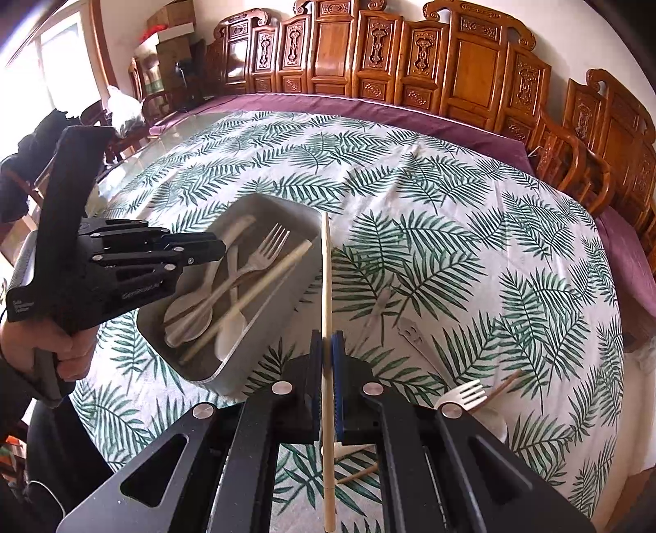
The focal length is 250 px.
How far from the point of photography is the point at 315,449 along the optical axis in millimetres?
178

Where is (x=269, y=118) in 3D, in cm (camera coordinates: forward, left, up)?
(59.5, 15.8, 44.4)

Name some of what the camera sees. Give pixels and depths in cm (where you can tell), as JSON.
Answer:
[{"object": "white fork", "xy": [463, 394]}, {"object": "tray", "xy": [263, 328], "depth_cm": 20.8}, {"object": "cloth", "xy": [431, 213], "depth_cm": 33.2}]

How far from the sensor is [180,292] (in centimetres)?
24.5

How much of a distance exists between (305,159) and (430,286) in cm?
32.2

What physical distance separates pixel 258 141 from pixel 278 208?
0.326m

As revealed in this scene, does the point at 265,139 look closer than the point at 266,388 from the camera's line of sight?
No

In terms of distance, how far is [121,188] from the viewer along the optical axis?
18.47 inches

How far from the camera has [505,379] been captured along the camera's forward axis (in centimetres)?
19.6

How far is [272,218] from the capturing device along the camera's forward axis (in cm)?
30.3

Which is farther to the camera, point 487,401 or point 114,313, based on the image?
point 487,401

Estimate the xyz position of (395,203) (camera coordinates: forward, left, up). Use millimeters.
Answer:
(346, -99, 106)

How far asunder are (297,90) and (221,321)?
1413 mm

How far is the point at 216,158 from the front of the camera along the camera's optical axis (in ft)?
1.553

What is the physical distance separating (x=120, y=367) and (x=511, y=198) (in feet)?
2.166

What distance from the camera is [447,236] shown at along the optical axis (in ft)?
1.006

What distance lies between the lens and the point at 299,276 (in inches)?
9.35

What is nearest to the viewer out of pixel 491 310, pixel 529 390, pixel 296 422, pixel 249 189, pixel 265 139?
pixel 296 422
